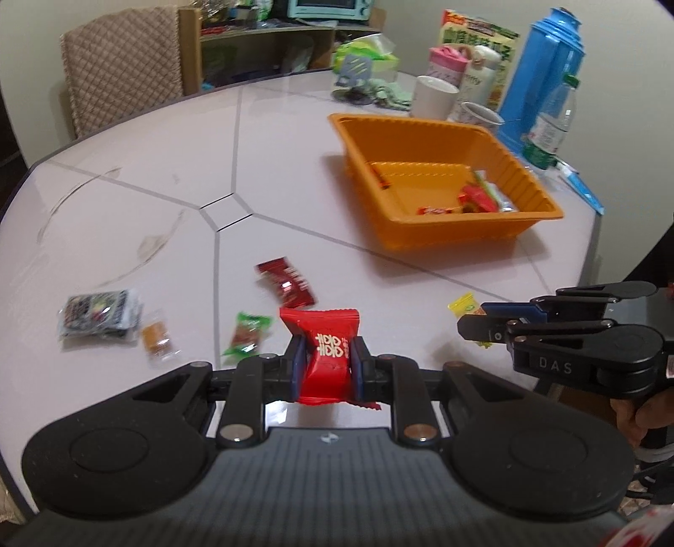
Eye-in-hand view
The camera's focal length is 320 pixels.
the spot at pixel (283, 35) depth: 119.4 cm
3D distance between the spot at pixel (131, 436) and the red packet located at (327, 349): 10.3 cm
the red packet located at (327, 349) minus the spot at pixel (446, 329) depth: -13.5 cm
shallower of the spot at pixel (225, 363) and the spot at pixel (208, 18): the spot at pixel (225, 363)
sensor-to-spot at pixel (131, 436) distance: 5.1 cm
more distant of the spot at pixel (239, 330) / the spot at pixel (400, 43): the spot at pixel (400, 43)
